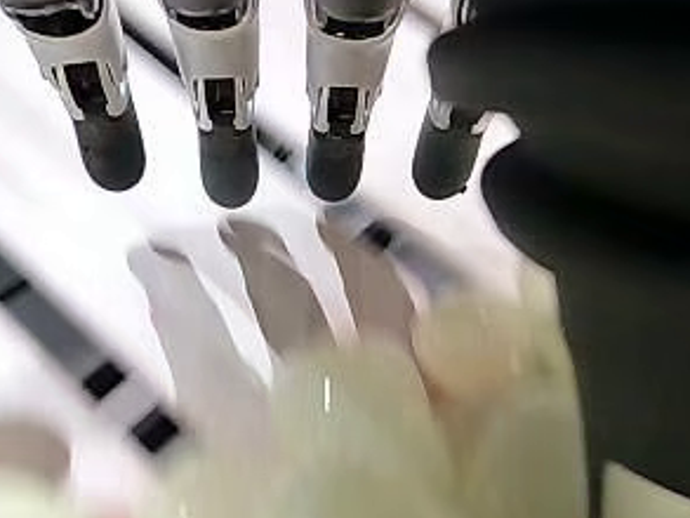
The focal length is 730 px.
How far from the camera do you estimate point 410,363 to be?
0.139m

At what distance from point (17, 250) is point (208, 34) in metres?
0.079

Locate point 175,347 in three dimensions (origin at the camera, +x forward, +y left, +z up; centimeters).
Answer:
(17.2, 4.0, -2.1)

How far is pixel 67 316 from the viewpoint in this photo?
171 mm

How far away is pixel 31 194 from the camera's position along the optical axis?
0.188 m

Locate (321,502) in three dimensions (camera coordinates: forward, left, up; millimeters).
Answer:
(103, 3, -35)

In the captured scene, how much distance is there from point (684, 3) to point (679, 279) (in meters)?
0.020

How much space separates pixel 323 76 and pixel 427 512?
0.279 ft

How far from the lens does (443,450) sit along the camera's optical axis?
4.70 inches

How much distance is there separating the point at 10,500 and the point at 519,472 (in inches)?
3.07

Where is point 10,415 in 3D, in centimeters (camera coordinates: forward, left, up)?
(15.3, 7.2, -3.4)

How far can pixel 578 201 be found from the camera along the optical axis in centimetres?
6.5

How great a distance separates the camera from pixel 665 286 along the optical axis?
0.199 ft

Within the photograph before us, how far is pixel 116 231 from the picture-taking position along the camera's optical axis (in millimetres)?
188

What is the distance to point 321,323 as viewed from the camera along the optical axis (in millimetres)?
182

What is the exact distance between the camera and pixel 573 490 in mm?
113

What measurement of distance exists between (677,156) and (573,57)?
0.41 inches
